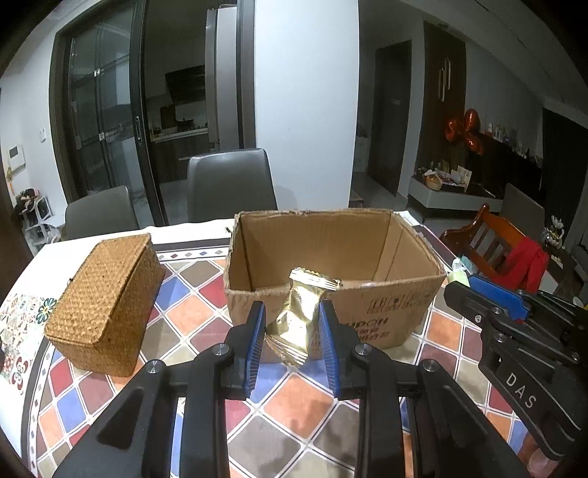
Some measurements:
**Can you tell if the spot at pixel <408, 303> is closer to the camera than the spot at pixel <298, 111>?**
Yes.

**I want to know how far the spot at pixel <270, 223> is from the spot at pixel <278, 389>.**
8.8 inches.

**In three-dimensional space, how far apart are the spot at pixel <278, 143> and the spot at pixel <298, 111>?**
8.9 inches.

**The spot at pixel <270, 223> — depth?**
12.2 inches.

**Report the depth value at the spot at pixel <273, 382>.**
10.2 inches.

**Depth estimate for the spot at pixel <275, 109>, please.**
42.1 inches.

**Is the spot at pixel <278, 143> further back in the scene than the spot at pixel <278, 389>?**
Yes.

